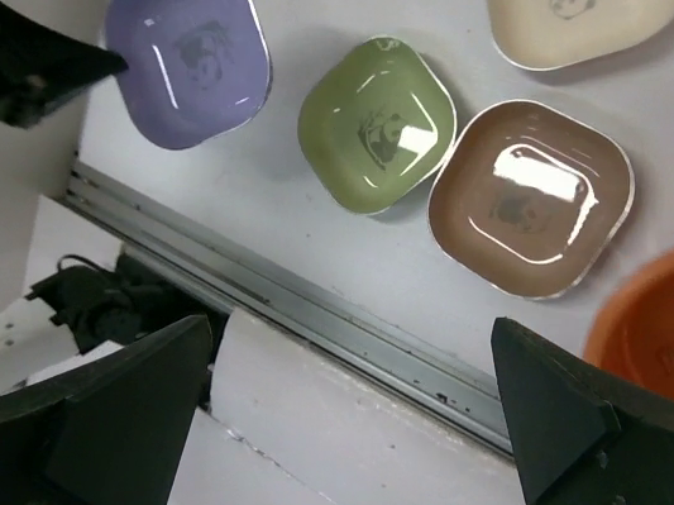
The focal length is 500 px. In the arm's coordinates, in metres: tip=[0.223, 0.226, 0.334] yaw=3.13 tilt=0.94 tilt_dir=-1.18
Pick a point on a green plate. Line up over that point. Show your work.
Green plate: pixel (377, 125)
Spot straight below the gripper: (535, 278)
Offset right in the image ≈ -0.151 m
Offset up in the image ≈ 0.145 m
Image right, in the arm's axes = (cos(yaw), sin(yaw)) = (cos(3.13), sin(3.13)) = (-1.000, 0.012)
Image up, in the arm's axes = (-sin(yaw), cos(yaw)) = (-0.012, -1.000)
Move = offset right · image right + offset up · image up = -0.151 · (-1.000, 0.012) + 0.145 · (-0.012, -1.000) = (0.149, -0.147) m
Goal = tip + move = (0.223, 0.226) + (0.149, -0.147) = (0.372, 0.079) m
Length of the move = √(0.149² + (-0.147)²) = 0.209 m
Lined up to begin with (within 0.02 m)? 0.209 ≥ 0.02, so no
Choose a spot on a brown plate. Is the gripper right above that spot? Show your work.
Brown plate: pixel (535, 189)
Spot straight below the gripper: (535, 278)
Offset right in the image ≈ -0.001 m
Offset up in the image ≈ 0.076 m
Image right, in the arm's axes = (cos(yaw), sin(yaw)) = (cos(3.13), sin(3.13)) = (-1.000, 0.012)
Image up, in the arm's axes = (-sin(yaw), cos(yaw)) = (-0.012, -1.000)
Move = offset right · image right + offset up · image up = -0.001 · (-1.000, 0.012) + 0.076 · (-0.012, -1.000) = (0.000, -0.076) m
Goal = tip + move = (0.223, 0.226) + (0.000, -0.076) = (0.223, 0.150) m
Length of the move = √(0.000² + (-0.076)²) = 0.076 m
Lined up (within 0.02 m)? 0.076 ≥ 0.02, so no
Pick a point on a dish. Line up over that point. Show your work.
Dish: pixel (183, 27)
Spot straight below the gripper: (535, 278)
Offset right in the image ≈ -0.257 m
Offset up in the image ≈ 0.207 m
Image right, in the arm's axes = (cos(yaw), sin(yaw)) = (cos(3.13), sin(3.13)) = (-1.000, 0.012)
Image up, in the arm's axes = (-sin(yaw), cos(yaw)) = (-0.012, -1.000)
Move = offset right · image right + offset up · image up = -0.257 · (-1.000, 0.012) + 0.207 · (-0.012, -1.000) = (0.255, -0.210) m
Goal = tip + move = (0.223, 0.226) + (0.255, -0.210) = (0.478, 0.016) m
Length of the move = √(0.255² + (-0.210)²) = 0.330 m
Lined up to begin with (within 0.02 m)? 0.330 ≥ 0.02, so no
